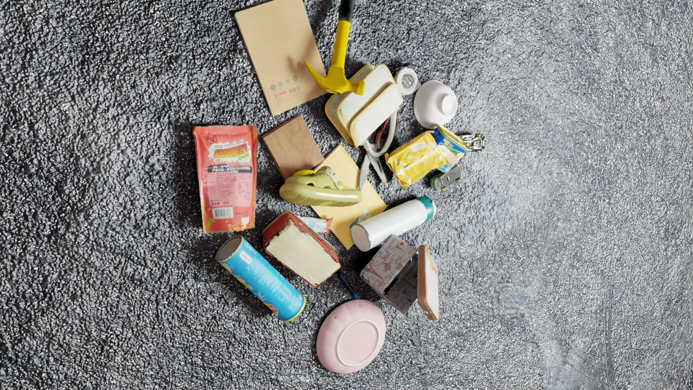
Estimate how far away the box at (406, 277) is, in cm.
114.5
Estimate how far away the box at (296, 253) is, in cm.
105.0
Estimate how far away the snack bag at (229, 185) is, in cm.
96.5
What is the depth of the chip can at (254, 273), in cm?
103.2
